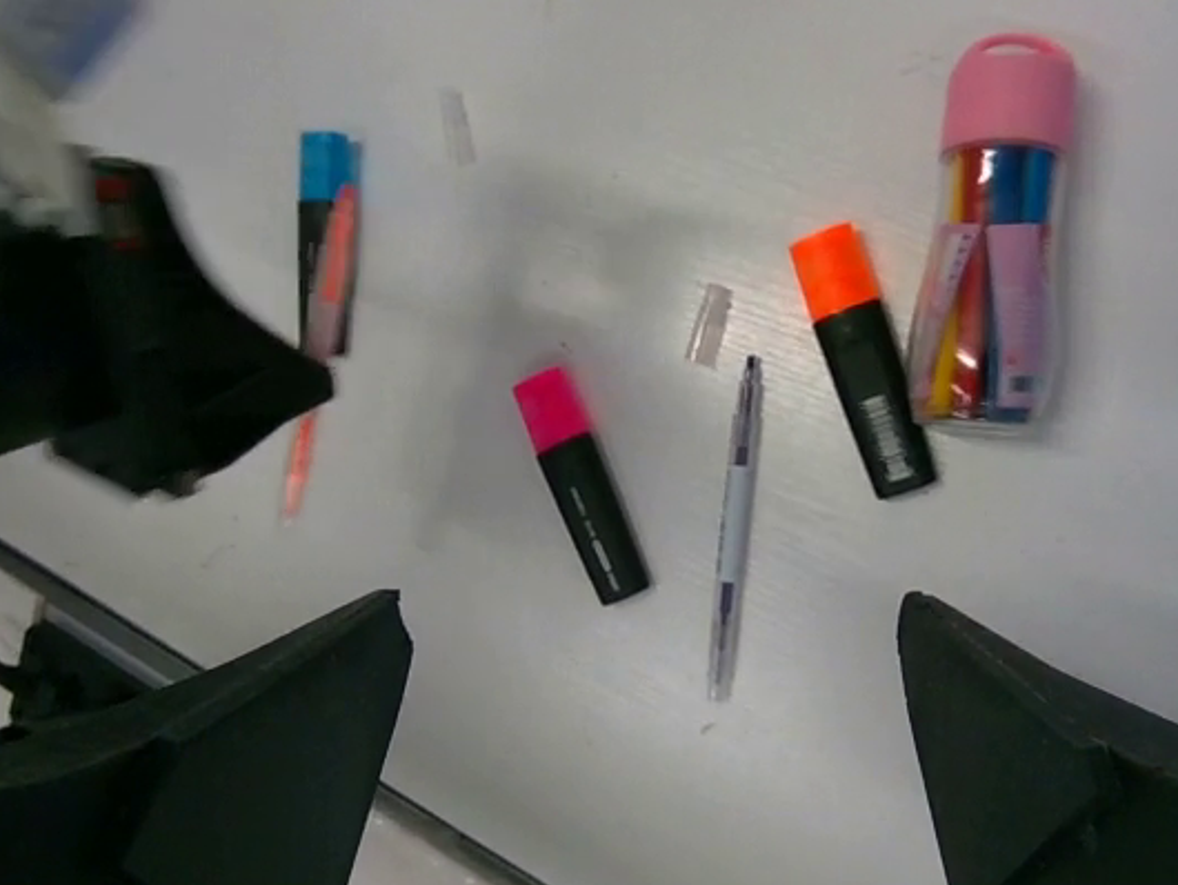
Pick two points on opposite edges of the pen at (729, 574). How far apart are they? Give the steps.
Real size ≈ 14.6 cm
Edge pixels: (716, 701), (754, 356)
Size in the image = √((754 - 716)² + (701 - 356)²) = 347 px
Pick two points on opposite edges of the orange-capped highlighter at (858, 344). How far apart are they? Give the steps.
Real size ≈ 10.2 cm
Edge pixels: (821, 232), (907, 489)
Size in the image = √((907 - 821)² + (489 - 232)²) = 271 px
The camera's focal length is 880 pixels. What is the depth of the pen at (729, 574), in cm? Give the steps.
Depth = focal length × real size / size in the image = 880 × 14.6 / 347 = 37.0 cm
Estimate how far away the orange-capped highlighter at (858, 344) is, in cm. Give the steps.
Depth = focal length × real size / size in the image = 880 × 10.2 / 271 = 33.1 cm
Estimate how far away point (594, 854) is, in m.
0.399
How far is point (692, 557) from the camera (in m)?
0.372
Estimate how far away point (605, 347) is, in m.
0.381
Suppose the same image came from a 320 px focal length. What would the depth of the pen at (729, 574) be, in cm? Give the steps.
Depth = focal length × real size / size in the image = 320 × 14.6 / 347 = 13.5 cm
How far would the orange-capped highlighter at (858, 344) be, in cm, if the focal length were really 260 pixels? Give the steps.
Depth = focal length × real size / size in the image = 260 × 10.2 / 271 = 9.8 cm
